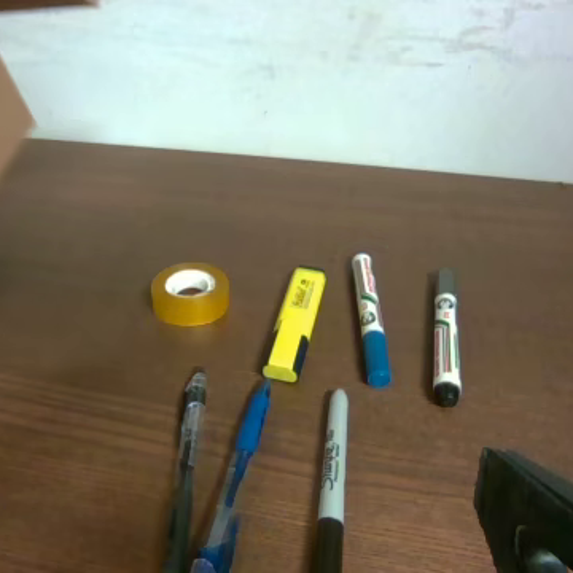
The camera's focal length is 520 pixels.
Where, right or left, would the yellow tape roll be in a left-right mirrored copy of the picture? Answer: right
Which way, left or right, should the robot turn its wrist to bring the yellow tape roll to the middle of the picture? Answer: left
